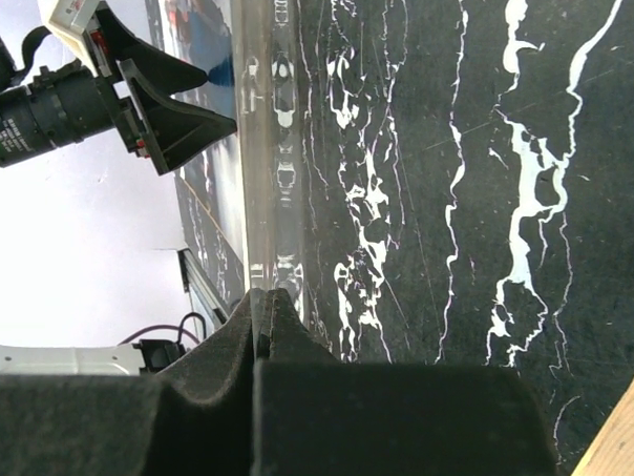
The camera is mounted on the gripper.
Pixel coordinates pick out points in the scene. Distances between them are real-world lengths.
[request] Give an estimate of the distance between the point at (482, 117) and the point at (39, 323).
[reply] 0.893 m.
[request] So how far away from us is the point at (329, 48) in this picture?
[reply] 0.269 m.
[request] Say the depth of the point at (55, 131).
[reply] 0.368 m.
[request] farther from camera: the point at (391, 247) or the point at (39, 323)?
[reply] The point at (39, 323).
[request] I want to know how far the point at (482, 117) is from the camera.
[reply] 0.184 m.
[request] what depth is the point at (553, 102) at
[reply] 0.157 m.
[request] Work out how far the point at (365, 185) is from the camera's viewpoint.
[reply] 0.267 m.
